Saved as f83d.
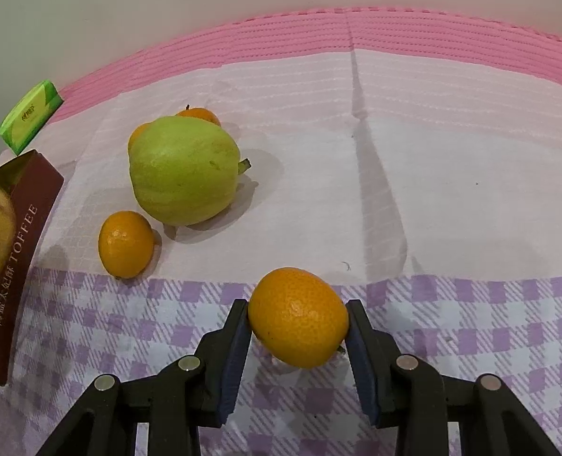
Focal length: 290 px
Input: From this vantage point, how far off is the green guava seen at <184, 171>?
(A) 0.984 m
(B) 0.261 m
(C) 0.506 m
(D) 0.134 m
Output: D
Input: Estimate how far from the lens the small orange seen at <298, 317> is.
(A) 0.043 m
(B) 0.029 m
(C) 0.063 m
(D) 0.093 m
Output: D
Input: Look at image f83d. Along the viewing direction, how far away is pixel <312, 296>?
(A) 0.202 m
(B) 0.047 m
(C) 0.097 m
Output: C
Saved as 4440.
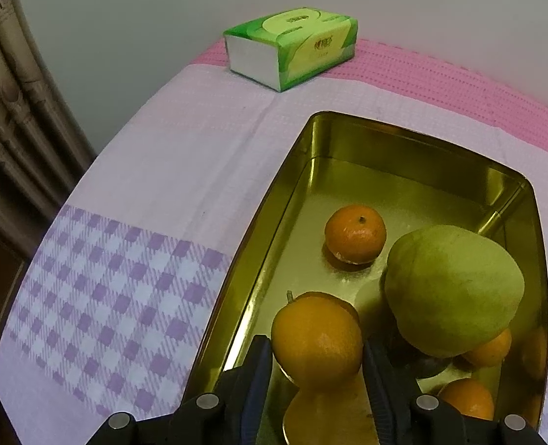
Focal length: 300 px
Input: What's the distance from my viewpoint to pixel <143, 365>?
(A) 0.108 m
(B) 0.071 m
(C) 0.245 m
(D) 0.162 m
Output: D
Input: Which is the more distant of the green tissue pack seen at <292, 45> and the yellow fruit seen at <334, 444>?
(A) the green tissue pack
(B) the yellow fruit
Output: A
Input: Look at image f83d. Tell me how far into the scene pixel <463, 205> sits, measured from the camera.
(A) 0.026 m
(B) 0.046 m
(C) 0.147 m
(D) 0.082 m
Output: C
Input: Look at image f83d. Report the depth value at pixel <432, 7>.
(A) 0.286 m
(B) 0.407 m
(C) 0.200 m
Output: A
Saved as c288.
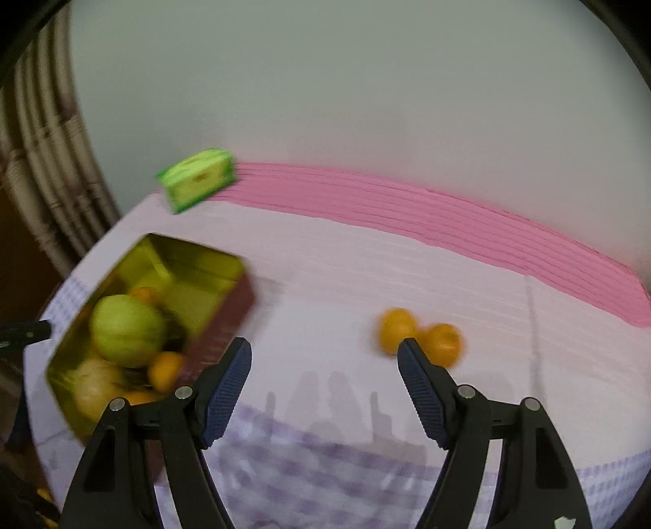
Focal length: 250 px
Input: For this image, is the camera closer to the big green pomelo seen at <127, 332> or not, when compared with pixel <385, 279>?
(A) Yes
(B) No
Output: A
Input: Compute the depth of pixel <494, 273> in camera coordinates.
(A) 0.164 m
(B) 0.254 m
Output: B
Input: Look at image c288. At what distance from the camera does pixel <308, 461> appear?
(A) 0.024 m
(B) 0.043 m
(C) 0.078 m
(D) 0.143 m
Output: D
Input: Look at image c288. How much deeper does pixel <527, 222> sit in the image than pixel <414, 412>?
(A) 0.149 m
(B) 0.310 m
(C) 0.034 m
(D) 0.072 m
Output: A
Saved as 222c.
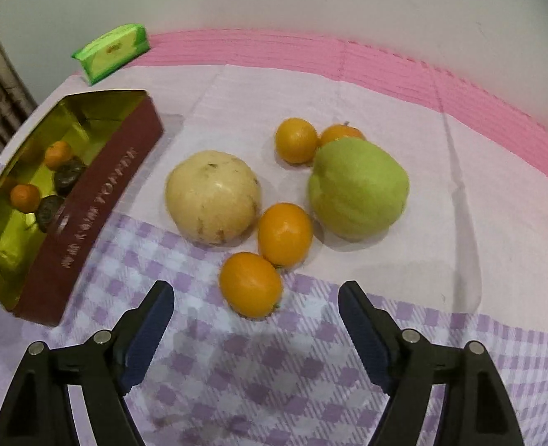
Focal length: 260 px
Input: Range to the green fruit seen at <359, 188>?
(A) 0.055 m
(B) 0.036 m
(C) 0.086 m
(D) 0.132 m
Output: D
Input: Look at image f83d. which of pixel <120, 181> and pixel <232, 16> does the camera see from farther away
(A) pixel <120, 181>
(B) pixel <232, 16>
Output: B
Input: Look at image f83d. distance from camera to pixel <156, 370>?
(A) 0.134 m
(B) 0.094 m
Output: A
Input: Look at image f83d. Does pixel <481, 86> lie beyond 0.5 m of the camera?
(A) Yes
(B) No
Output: B
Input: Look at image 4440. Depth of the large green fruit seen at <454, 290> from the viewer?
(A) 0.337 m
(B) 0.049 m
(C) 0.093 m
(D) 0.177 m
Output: C
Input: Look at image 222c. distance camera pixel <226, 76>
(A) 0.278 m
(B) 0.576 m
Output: A
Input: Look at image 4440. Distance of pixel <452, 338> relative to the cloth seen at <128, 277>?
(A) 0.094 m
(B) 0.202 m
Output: B
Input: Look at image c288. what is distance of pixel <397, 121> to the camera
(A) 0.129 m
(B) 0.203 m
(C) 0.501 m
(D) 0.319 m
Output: D
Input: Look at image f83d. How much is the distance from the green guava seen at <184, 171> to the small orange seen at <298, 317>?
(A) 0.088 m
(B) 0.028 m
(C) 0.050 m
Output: A
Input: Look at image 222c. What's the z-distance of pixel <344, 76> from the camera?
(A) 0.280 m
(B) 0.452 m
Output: A
